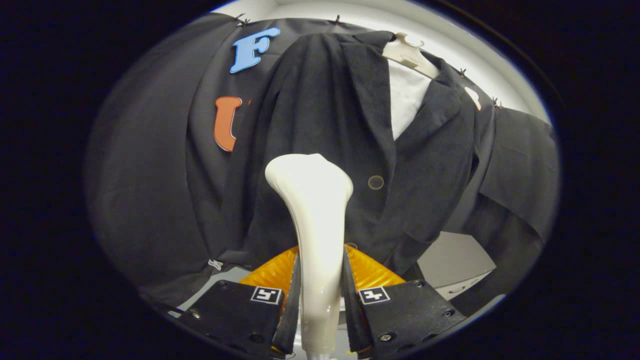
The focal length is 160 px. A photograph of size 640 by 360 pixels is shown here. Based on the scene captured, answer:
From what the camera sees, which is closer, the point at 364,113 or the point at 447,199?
the point at 364,113

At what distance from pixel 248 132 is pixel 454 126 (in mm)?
331

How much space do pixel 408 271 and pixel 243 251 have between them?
382 mm

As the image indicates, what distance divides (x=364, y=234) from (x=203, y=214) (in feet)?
3.172

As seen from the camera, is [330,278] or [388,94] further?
[388,94]

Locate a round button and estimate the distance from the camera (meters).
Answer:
(376, 182), 0.208 meters

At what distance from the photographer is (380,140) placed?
0.587 feet

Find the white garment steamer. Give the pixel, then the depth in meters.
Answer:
(312, 220), 0.127 meters

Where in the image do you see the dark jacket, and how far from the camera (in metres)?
[325,100], 0.178 metres

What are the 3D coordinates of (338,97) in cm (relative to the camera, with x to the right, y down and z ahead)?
(1.7, -12.7, 17.4)

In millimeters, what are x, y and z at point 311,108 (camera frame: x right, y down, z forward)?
(-15, -111, 182)

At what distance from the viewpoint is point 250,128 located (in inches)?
8.31

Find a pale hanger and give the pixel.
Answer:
(407, 50)

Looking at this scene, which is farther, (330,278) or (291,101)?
(291,101)

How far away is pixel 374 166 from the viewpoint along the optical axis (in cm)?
20.0

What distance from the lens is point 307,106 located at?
18.1cm

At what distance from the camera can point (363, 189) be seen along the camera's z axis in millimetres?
214

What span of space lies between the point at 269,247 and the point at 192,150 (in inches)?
29.18

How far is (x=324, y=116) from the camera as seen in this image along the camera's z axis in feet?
0.607

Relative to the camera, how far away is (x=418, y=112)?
0.587 ft

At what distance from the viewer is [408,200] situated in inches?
8.82
